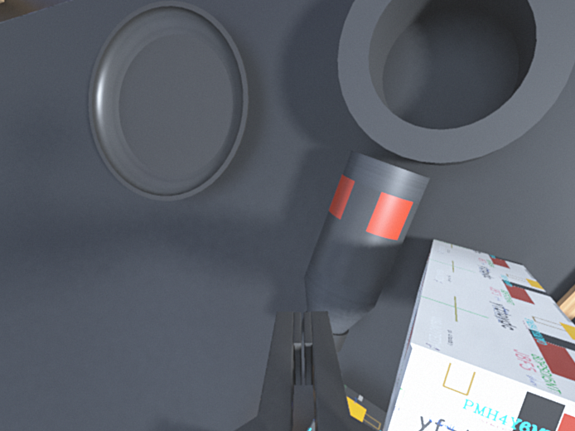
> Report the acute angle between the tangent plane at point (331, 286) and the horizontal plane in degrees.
4
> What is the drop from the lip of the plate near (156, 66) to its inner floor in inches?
0.5
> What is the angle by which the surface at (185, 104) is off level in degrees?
0
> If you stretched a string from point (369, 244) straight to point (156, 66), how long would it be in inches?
8.5
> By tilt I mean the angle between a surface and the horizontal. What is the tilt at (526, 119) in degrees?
0
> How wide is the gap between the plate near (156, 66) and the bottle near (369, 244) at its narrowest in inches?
3.1
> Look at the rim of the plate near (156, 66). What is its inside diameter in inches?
5.3
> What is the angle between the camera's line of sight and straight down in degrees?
23
